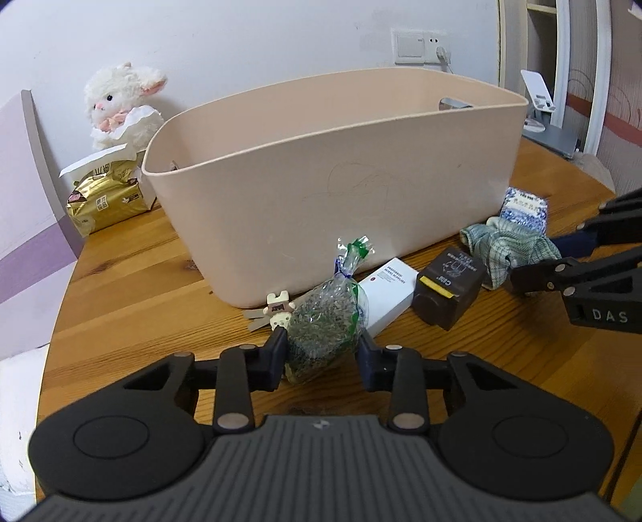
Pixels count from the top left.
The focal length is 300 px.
[request] Let me know the depth of the white box near (387, 289).
[reply] Approx. 7.6 inches
[request] From this vantage point, how far off is the white plush lamb near (120, 105)?
[reply] Approx. 13.7 inches
[request] What is the distance between the camera and the small cream clip near (279, 309)?
[reply] Approx. 7.6 inches
[request] Estimate the camera's range to point (574, 339).
[reply] Approx. 5.9 inches
[request] I need the actual distance from the large storage bin near (337, 169) to the white box near (387, 289), not the on-screen one.
[reply] Approx. 3.4 inches
[request] If you measured straight from the gold foil packet near (106, 201) to the wooden table near (133, 273) with a ruler, what would you get?
[reply] Approx. 5.9 inches
[request] The gold foil packet near (106, 201) vs point (135, 276): how much deeper into the scene is the first?
[reply] Approx. 2.6 inches
